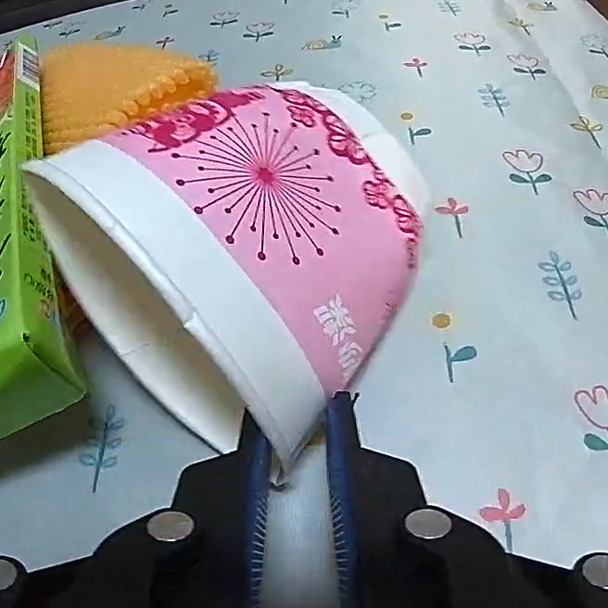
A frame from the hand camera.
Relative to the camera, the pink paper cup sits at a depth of 11.3 cm.
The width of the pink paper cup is 9.0 cm.
